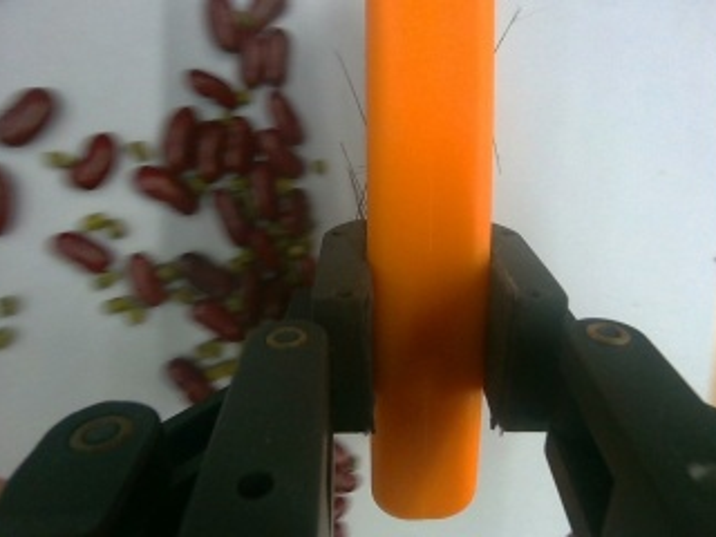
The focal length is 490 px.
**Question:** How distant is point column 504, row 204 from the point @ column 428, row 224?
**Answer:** about 5.0 in

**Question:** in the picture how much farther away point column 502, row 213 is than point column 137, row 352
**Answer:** about 2.4 in

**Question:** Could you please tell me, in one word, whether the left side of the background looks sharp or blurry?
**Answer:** Blurry

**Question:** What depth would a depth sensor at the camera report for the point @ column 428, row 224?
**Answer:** about 2.9 in

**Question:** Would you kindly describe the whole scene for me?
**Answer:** A dark two-fingered gripper is holding a long, smooth orange object with a rounded end, and a few thin dark bristles or hairs show on either side of it. Behind it is a pale surface, with dark red beans and smaller green ones scattered on the left. The right side of the surface is mostly bare.

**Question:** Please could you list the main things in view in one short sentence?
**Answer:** I can see a dark gripper, a long orange object, some thin dark bristles or hairs, dark red beans and small green beans on a pale surface.

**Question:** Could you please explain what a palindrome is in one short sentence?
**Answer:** A palindrome is a word or phrase that reads the same forwards and backwards, such as "level".

